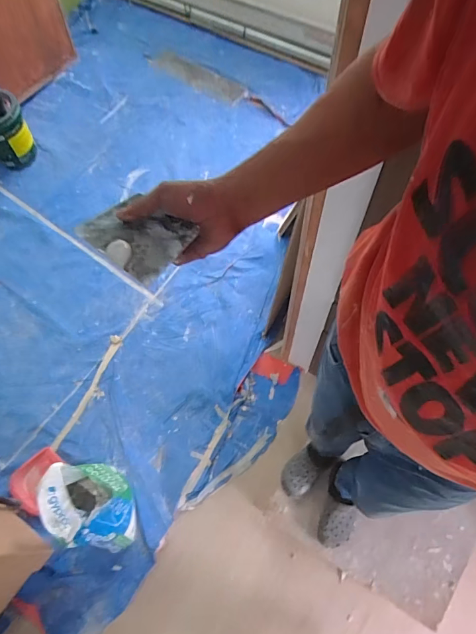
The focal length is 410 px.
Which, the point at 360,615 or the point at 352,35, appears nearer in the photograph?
the point at 352,35

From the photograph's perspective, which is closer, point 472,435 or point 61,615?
point 472,435

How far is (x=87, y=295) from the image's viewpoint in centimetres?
227.3

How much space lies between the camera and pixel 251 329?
2.197 metres

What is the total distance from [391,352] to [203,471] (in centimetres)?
166.9

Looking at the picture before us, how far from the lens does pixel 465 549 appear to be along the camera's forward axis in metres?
1.187

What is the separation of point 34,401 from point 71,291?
0.632m

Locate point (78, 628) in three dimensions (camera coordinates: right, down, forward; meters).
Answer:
(-0.664, 1.303, 1.516)

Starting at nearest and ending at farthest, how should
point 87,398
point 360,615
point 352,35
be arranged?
point 352,35
point 360,615
point 87,398

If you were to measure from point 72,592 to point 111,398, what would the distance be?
2.849 ft

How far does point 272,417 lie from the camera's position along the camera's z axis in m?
1.988

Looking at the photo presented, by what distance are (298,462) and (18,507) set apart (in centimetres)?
128.0

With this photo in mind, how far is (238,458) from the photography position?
6.178 feet

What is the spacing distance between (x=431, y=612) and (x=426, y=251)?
132.2cm

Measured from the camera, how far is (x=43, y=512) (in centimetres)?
134.7

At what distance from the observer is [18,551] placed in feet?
4.311

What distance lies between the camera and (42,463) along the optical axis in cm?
179.1

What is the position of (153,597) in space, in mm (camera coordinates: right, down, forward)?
(-380, 1280, 1675)

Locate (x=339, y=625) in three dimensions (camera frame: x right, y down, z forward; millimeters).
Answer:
(428, 1298, 1539)

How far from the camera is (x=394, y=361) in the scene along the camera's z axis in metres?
0.345

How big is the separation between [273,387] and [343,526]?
0.913 metres

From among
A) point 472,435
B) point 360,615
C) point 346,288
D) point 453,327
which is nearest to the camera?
point 453,327

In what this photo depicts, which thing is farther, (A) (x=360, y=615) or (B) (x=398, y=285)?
(A) (x=360, y=615)
